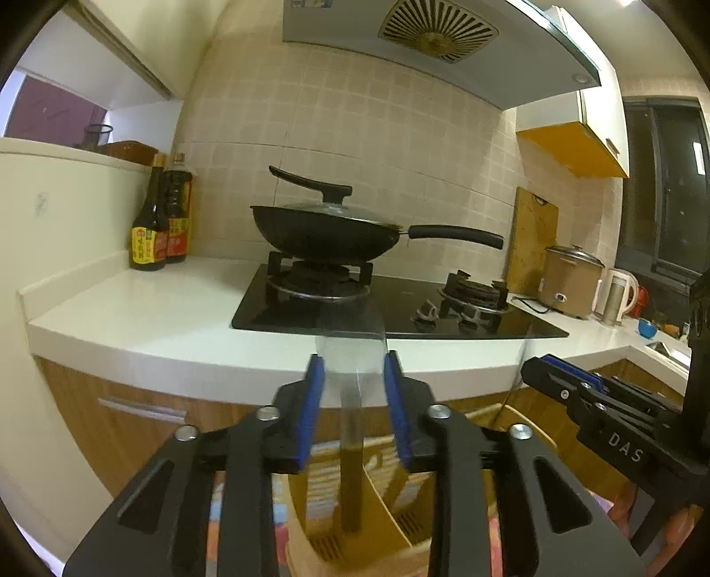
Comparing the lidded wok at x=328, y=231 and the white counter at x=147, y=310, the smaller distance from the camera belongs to the white counter.
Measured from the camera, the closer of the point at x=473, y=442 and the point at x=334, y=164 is the point at x=473, y=442.
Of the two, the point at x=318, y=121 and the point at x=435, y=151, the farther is the point at x=435, y=151.
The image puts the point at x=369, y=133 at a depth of 0.76 metres.
